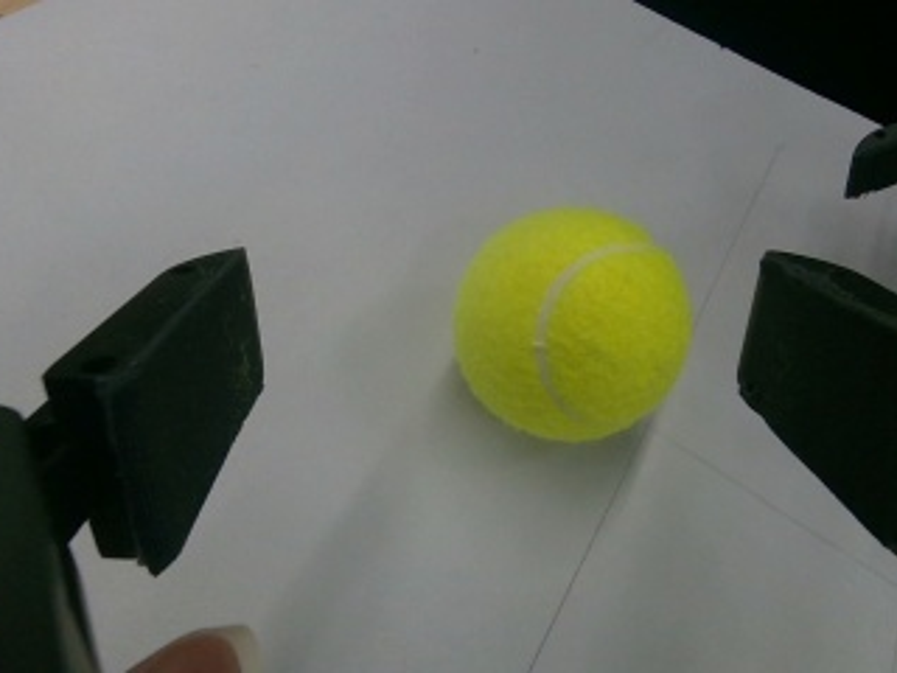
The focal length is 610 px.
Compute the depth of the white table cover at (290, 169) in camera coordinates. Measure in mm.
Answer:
232 mm
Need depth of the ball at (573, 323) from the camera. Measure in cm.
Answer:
14.6 cm
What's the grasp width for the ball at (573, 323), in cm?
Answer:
6.2 cm
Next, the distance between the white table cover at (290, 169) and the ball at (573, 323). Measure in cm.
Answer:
14.0 cm
